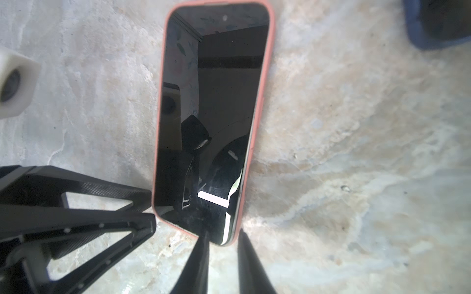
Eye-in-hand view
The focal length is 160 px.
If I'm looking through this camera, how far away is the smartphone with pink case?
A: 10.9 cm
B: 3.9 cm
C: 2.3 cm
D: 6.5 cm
A
